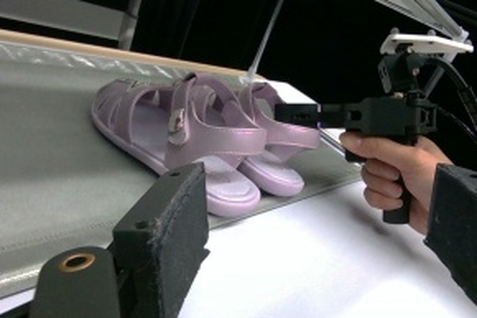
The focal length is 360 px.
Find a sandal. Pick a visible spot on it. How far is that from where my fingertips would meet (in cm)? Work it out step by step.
Where the fingertips would meet: pixel (318, 187), depth ~ 11.4 cm
Sandal: pixel (158, 119), depth ~ 31.5 cm
Forward = object depth - fingertip depth = 31.5 - 11.4 = 20.1 cm
Right of the fingertips ~ -12.4 cm
Down from the fingertips ~ -4.6 cm
Distance = sqrt(forward**2 + right**2 + down**2) = sqrt(20.1**2 + (-12.4)**2 + (-4.6)**2) = 24.1 cm
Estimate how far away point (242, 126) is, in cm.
27.5
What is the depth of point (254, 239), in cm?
25.6
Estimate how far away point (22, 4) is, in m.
1.424
